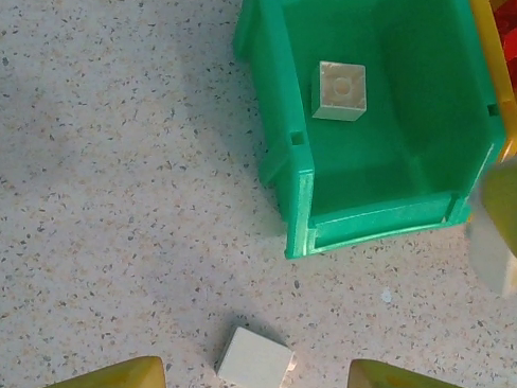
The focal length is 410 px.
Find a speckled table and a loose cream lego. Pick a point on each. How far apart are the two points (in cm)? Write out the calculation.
Speckled table: at (71, 188), depth ≈ 25.4 cm
Loose cream lego: at (256, 363), depth ≈ 24.3 cm
Gap across the image ≈ 15.5 cm
Depth gap = 25.4 - 24.3 = 1.1 cm
Straight-line distance = √(gap across the image² + depth gap²) = √(15.5² + 1.1²) = 15.5 cm
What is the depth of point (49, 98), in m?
0.259
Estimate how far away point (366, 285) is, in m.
0.278
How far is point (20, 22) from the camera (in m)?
0.263
